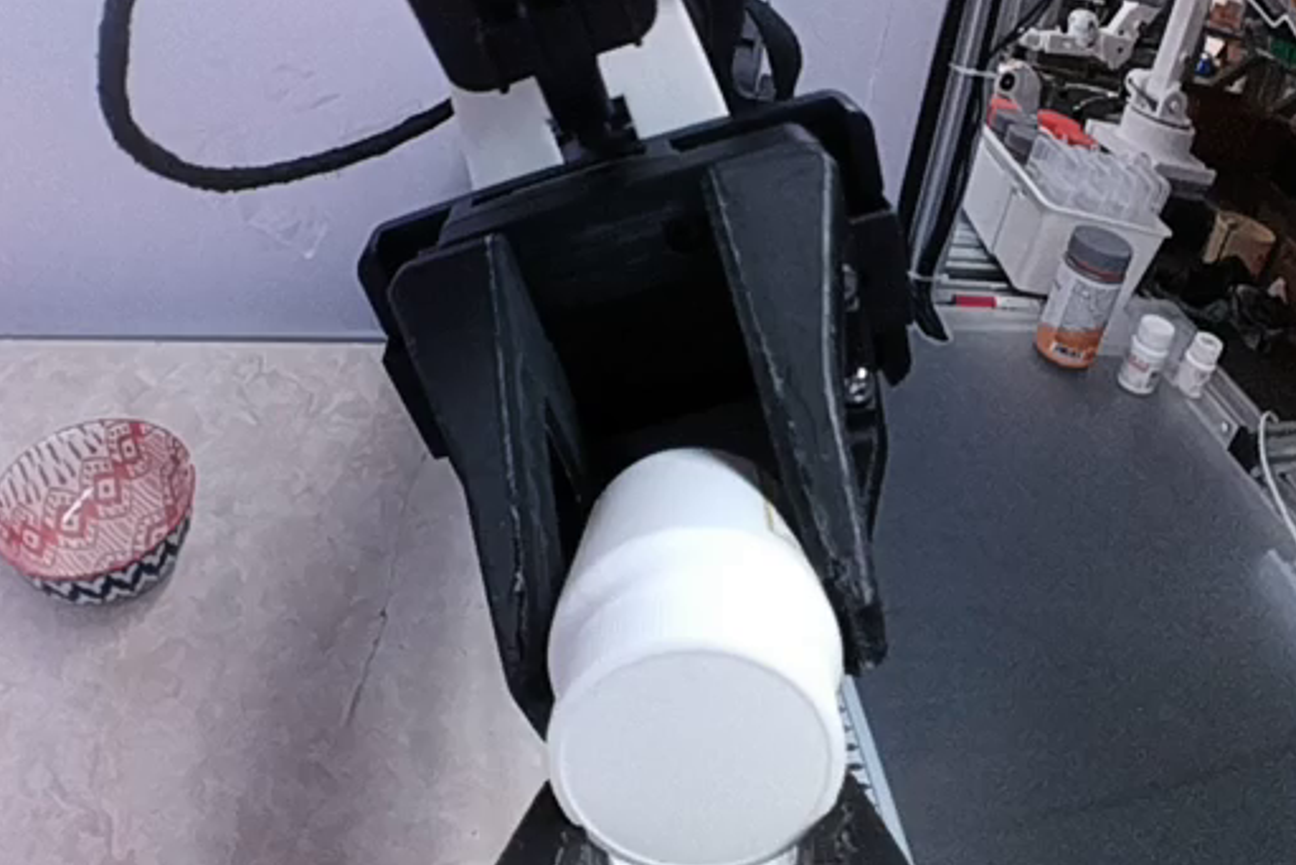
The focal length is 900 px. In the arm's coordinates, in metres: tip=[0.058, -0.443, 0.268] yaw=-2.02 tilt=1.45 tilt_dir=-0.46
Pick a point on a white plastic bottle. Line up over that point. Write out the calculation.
White plastic bottle: at (696, 736)
Going straight down, the gripper lands at: (696, 807)
Offset right in the picture ≈ -0.003 m
Offset up in the picture ≈ -0.006 m, ignoring height (the point only appears above the landing spot because of the viewpoint)
Picture right, in the arm's axes = (cos(yaw), sin(yaw)) = (cos(-2.02), sin(-2.02)) = (-0.434, -0.901)
Picture up, in the arm's axes = (-sin(yaw), cos(yaw)) = (0.901, -0.434)
Move = offset right * picture right + offset up * picture up = -0.003 * (-0.434, -0.901) + (-0.006) * (0.901, -0.434) = (-0.004, 0.005) m
Target = tip + move = (0.058, -0.443) + (-0.004, 0.005) = (0.054, -0.438) m
Distance to move = sqrt((-0.004)^2 + 0.005^2) = 0.006 m
Lined up before moving (within 0.02 m)? 0.006 < 0.02, so yes
